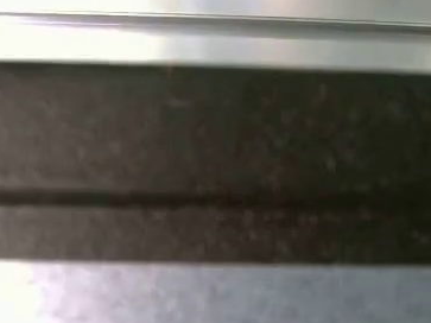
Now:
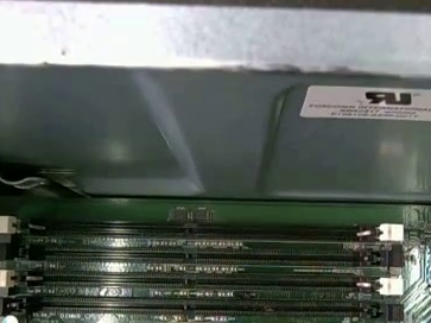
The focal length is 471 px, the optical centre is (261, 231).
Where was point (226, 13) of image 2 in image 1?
[205, 277]
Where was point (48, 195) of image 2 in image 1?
hidden
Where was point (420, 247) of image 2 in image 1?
out of view
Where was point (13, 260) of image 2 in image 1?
out of view
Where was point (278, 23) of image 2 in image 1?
[293, 291]
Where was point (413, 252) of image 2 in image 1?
hidden
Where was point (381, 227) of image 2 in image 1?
hidden
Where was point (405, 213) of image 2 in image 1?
hidden
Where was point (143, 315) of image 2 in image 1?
out of view
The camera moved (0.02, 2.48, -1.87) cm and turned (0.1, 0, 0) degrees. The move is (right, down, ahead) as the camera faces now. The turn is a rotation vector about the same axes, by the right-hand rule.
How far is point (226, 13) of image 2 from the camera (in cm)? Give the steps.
In image 1: (205, 277)
Lens distortion: small
Without the rotation = (205, 277) rotated by (-0.1, 0, 0) degrees = (205, 278)
Parallax in y = 278 − 13 = 265 px
Pixels from centre = 278 − 231 = 47 px
Depth = (focal length × move down − pixels from centre × move ahead) ÷ parallax = (471 × 2.48 − 47 × (-1.87)) ÷ 265 = (1168.08 − (-87.89)) ÷ 265 = 1255.97 ÷ 265 = 4.7 cm
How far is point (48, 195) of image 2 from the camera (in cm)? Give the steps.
In image 1: hidden, so can't triangulate
Depth by eye ≈ 19.3 cm
